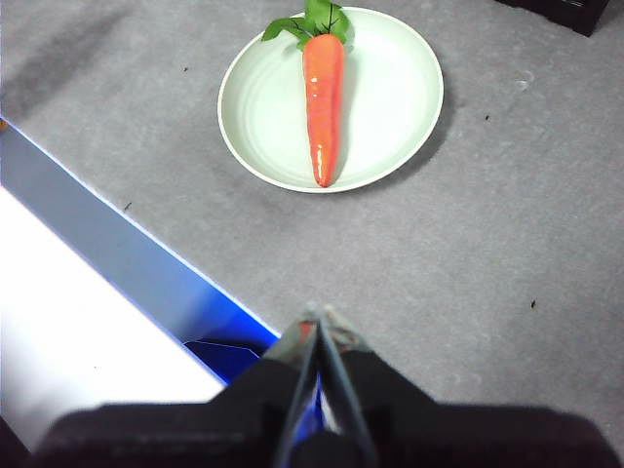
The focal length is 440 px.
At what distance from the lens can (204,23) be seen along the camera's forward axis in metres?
0.473

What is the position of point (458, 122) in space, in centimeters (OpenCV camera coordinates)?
(12.1, -9.6, 38.5)

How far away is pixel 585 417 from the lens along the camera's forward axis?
11.38 inches

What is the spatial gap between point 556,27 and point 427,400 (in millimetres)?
440

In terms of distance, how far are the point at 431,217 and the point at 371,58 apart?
0.563 ft

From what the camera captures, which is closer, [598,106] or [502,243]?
[502,243]

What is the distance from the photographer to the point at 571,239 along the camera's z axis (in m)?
0.333

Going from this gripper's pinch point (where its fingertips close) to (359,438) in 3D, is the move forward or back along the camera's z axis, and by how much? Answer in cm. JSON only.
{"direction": "back", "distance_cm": 5.7}

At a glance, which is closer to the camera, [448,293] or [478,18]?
[448,293]

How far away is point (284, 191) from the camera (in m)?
0.385

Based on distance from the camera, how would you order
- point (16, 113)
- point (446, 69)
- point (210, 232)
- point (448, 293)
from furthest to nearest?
1. point (16, 113)
2. point (446, 69)
3. point (210, 232)
4. point (448, 293)

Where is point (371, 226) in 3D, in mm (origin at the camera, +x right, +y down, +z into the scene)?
(43, -5, 361)

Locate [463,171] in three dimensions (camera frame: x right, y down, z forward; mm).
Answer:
(120, -51, 367)

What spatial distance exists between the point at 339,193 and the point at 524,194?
0.484ft

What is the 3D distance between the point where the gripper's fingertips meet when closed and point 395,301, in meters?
0.211

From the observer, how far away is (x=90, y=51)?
1.575 feet

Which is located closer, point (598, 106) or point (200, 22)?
point (598, 106)

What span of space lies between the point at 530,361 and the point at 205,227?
273mm

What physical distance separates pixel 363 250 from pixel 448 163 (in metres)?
0.105

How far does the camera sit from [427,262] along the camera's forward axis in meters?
0.343

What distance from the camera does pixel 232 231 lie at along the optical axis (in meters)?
0.376

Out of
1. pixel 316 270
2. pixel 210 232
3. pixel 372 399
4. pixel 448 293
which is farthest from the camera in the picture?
pixel 210 232

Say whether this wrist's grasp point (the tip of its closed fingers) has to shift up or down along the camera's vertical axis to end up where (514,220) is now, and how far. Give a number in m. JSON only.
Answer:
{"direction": "up", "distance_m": 0.035}

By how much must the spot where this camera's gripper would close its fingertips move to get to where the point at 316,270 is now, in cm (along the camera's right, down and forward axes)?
(-0.3, 0.5, 22.0)

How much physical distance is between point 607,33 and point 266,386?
1.515 ft

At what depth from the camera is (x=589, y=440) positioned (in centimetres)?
5.4

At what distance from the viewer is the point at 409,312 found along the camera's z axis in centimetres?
33.1
